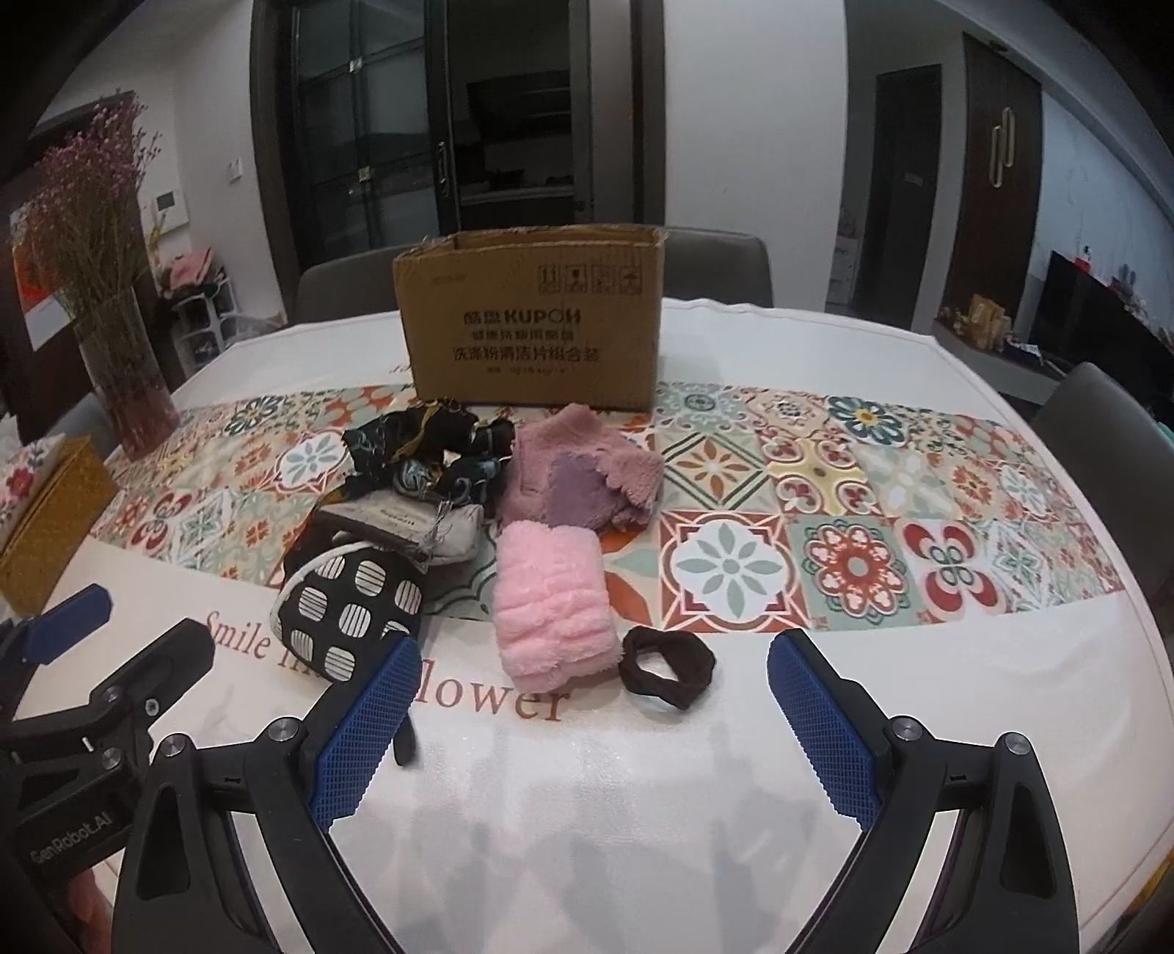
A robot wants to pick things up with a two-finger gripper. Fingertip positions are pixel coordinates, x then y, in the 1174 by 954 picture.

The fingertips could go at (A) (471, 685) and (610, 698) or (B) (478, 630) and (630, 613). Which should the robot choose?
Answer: B

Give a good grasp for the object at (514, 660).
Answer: [[475, 643], [631, 608]]

